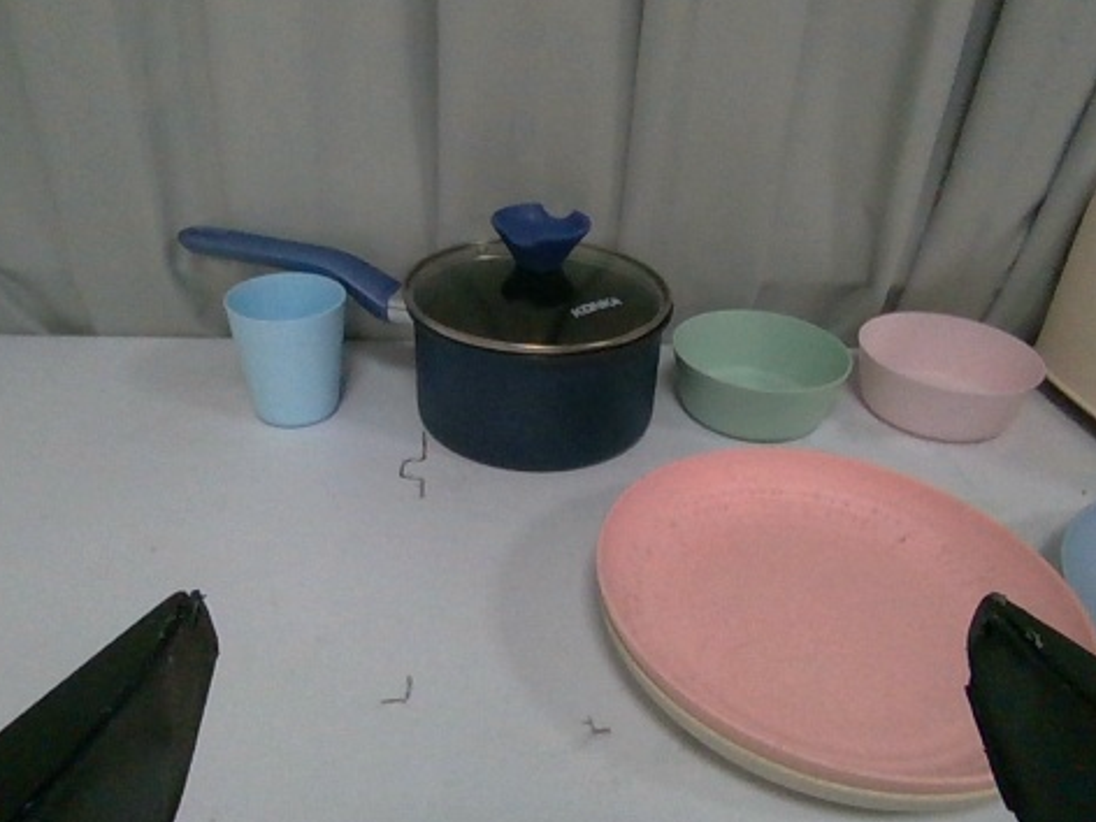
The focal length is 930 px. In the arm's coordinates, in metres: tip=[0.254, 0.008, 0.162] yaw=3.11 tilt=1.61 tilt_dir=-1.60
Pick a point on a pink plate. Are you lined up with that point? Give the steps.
Pink plate: pixel (825, 602)
Where the gripper would land if it went straight down: below the image
Offset right in the image ≈ 0.171 m
Offset up in the image ≈ 0.286 m
Image right, in the arm's axes = (cos(yaw), sin(yaw)) = (cos(3.11), sin(3.11)) = (-1.000, 0.032)
Image up, in the arm's axes = (-sin(yaw), cos(yaw)) = (-0.032, -1.000)
Move = offset right · image right + offset up · image up = 0.171 · (-1.000, 0.032) + 0.286 · (-0.032, -1.000) = (-0.180, -0.281) m
Goal = tip + move = (0.254, 0.008) + (-0.180, -0.281) = (0.074, -0.273) m
Length of the move = √((-0.180)² + (-0.281)²) = 0.334 m
Lined up (within 0.02 m)? 0.334 ≥ 0.02, so no
